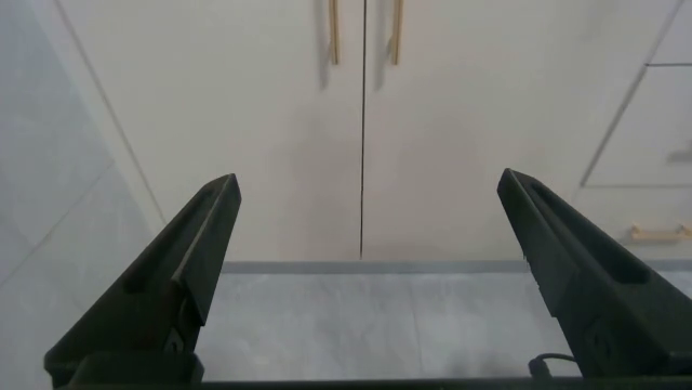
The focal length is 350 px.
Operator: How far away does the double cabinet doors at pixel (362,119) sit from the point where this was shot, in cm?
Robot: 55.9
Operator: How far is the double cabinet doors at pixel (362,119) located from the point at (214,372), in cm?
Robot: 58.2
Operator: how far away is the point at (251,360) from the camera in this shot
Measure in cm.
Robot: 73.3
